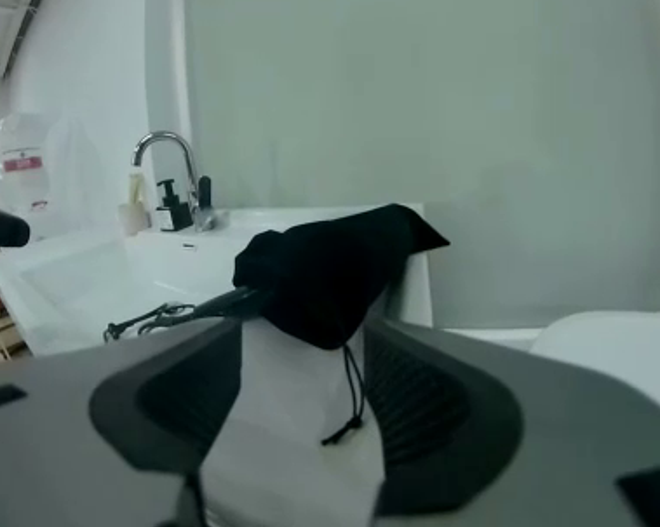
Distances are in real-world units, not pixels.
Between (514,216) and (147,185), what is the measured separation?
106.4 centimetres

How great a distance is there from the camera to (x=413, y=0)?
418mm

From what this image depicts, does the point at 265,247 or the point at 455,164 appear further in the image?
the point at 455,164

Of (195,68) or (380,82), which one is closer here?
(380,82)

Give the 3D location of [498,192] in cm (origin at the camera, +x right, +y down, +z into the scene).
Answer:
(40.3, -14.7, 56.1)

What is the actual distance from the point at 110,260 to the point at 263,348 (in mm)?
659

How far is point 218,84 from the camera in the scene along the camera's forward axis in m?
0.651

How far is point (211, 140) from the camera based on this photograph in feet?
2.421

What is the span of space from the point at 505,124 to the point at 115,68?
4.198 feet

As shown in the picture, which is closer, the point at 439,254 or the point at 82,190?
the point at 439,254

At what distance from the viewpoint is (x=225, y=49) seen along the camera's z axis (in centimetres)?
59.7

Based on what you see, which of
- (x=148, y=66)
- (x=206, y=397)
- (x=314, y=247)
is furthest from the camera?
(x=148, y=66)

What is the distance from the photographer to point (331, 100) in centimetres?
58.1

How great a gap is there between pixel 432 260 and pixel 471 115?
0.366 metres

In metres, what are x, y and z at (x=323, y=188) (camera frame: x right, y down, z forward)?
(-0.016, -0.199, 0.685)

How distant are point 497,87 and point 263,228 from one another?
629 mm

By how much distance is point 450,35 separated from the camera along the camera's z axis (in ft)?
1.433

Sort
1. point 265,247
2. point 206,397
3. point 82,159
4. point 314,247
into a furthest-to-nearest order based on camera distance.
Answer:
1. point 82,159
2. point 265,247
3. point 314,247
4. point 206,397

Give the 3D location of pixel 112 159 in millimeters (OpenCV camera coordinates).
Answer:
(-846, -358, 757)

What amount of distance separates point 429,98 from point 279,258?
20.81 inches

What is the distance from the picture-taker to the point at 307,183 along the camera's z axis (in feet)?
2.273

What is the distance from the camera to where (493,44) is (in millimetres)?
418

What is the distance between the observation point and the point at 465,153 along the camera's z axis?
548 millimetres
